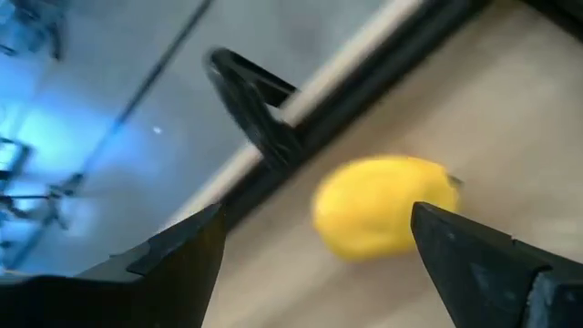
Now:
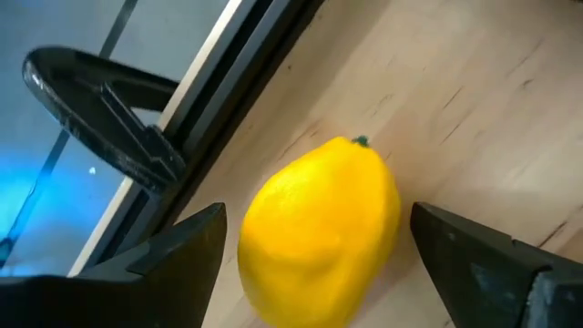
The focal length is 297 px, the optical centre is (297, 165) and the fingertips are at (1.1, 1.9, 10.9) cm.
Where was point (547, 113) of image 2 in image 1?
out of view
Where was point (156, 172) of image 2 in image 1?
[281, 155]
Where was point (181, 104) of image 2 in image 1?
[306, 110]
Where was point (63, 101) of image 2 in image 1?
[232, 93]
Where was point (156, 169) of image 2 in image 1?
[281, 153]
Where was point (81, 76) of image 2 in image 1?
[238, 74]
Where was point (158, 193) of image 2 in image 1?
[279, 171]
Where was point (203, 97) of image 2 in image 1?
[324, 109]
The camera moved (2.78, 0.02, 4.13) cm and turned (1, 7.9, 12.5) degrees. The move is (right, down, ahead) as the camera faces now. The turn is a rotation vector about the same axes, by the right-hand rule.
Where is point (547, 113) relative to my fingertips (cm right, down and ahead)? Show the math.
Match in image 1: out of view, so can't triangulate
Depth ≈ 10.1 cm
Right of the camera = (x - centre x) * depth / focal length = (547 - 297) * 10.1 / 297 = 8.5 cm
Down from the camera = (y - centre y) * depth / focal length = (113 - 165) * 10.1 / 297 = -1.8 cm
From the fingertips = (right, down, depth) - fingertips = (8.5, -1.8, 10.1) - (1.1, 1.9, 10.9) = (7.4, -3.7, -0.8) cm
Between the fingers? no
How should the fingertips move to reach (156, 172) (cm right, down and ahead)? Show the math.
Match in image 1: (281, 155)
Lens distortion: small
Without the rotation = (281, 155) rotated by (-1, -7.9, -12.5) degrees = (238, 168)
Shift in x = 238 - 156 = 82 px
Pixels from centre = 238 - 297 = -59 px
Depth = (focal length * move right - pixels from centre * move ahead) / shift = (297 * 2.78 - (-59) * 4.13) / 82 = (825.66 - (-243.67)) / 82 = 1069.33 / 82 = 13.0 cm
Right of the camera = (x - centre x) * depth / focal length = (156 - 297) * 13.0 / 297 = -6.2 cm
Down from the camera = (y - centre y) * depth / focal length = (172 - 165) * 13.0 / 297 = 0.3 cm
From the fingertips = (right, down, depth) - fingertips = (-6.2, 0.3, 13.0) - (1.1, 1.9, 10.9) = (-7.3, -1.6, 2.1) cm
Between the fingers? no
